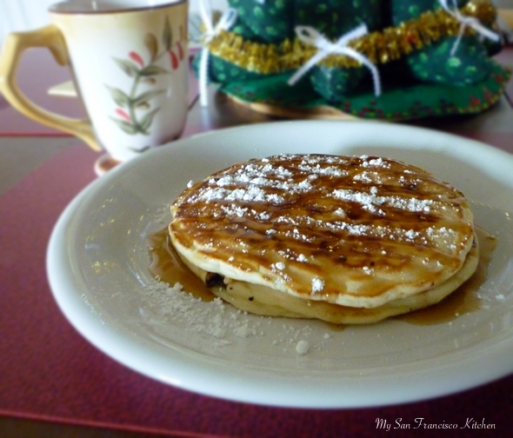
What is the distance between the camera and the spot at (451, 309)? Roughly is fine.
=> 0.25 meters
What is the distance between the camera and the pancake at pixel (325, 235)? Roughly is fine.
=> 0.27 meters
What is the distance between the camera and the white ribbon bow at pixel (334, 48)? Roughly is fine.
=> 0.45 meters
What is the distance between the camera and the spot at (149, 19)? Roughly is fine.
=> 0.37 meters
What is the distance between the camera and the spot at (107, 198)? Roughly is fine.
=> 0.31 meters
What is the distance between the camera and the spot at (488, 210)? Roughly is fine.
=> 0.31 meters
